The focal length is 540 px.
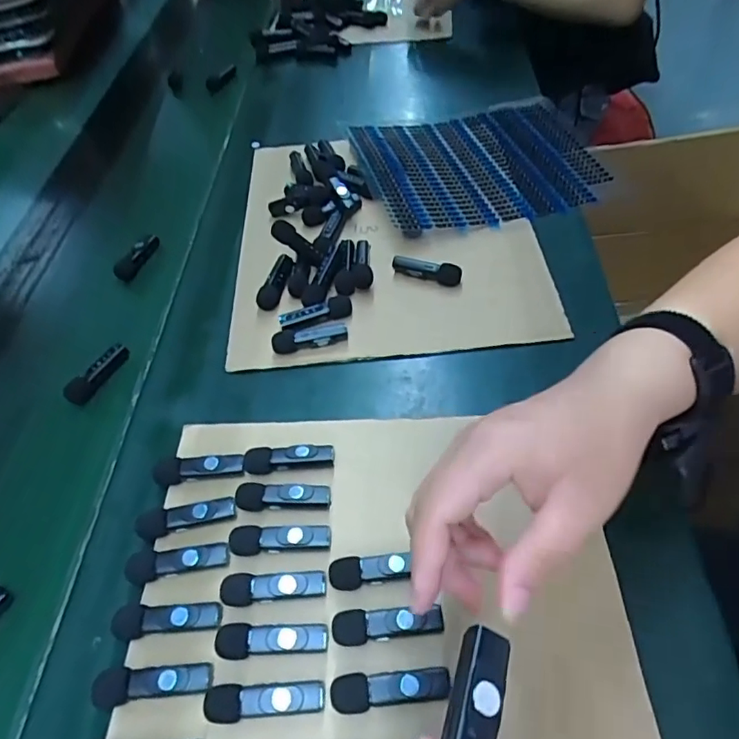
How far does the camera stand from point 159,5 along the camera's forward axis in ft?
4.330

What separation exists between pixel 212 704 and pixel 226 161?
23.73 inches

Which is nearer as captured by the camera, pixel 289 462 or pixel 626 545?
pixel 626 545

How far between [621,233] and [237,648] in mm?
796

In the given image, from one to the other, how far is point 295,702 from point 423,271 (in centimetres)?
35.1

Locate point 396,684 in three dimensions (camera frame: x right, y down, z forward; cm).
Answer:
(1.5, 17.2, 29.5)

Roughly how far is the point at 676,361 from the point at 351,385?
24.0cm

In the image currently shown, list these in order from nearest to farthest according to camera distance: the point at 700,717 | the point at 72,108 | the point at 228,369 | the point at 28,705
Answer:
the point at 700,717, the point at 28,705, the point at 228,369, the point at 72,108

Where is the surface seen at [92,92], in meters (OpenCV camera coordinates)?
(-0.586, -0.588, 1.146)

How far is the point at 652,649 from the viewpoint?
0.972 ft

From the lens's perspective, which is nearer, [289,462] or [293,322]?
[289,462]

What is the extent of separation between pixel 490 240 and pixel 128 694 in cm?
45.6

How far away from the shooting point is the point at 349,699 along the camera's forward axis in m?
0.293

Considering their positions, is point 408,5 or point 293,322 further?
point 408,5

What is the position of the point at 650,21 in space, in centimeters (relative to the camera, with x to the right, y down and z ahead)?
(44.7, -55.5, 86.1)

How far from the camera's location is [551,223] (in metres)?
0.542

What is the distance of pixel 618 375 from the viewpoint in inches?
10.59

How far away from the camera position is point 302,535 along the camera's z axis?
35.1 cm

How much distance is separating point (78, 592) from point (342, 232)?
391 mm

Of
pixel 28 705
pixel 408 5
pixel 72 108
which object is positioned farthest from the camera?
pixel 72 108

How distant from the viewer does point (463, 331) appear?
47.0 centimetres

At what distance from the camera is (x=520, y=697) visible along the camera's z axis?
0.972ft

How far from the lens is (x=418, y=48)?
0.803 m
